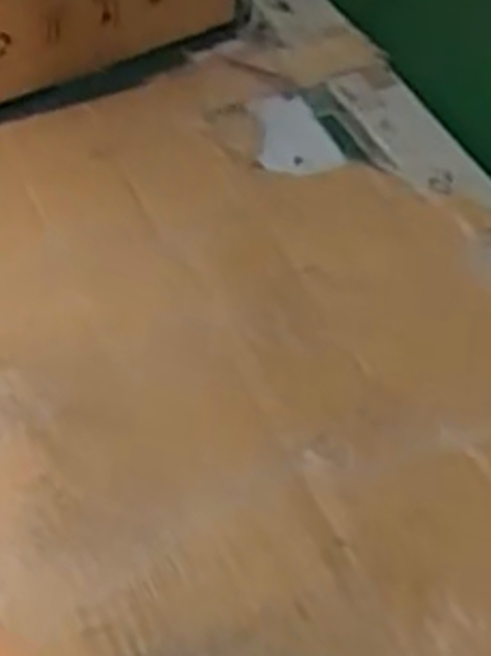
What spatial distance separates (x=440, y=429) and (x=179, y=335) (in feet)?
0.407

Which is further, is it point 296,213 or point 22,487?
point 296,213

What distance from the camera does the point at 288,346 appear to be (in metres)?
0.552

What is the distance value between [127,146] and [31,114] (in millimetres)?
62

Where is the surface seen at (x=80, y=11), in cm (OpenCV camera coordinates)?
(-8.8, -17.0, 63.6)

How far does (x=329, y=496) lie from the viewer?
1.615 feet

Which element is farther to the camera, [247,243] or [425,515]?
[247,243]

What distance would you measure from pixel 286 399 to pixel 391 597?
0.103 m

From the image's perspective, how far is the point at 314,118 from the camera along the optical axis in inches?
25.49

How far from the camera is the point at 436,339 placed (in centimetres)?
55.6

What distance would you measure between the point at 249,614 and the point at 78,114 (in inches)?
12.21

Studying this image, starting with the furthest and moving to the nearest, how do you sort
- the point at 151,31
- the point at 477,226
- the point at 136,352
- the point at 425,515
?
the point at 151,31 → the point at 477,226 → the point at 136,352 → the point at 425,515

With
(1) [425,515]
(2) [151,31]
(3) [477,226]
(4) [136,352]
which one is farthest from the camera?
(2) [151,31]

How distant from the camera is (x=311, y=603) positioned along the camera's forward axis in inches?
18.18

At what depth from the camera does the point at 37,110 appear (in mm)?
655

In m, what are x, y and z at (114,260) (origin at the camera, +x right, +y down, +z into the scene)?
(-0.064, -0.033, 0.584)

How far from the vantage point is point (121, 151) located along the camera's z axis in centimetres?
63.3

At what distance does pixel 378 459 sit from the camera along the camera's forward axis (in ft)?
1.658

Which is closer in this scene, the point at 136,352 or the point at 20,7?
the point at 136,352

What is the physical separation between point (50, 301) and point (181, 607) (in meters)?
0.173

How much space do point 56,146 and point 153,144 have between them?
0.169 ft

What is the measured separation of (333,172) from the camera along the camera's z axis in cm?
62.4

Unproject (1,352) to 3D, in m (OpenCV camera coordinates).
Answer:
(-0.112, 0.011, 0.543)
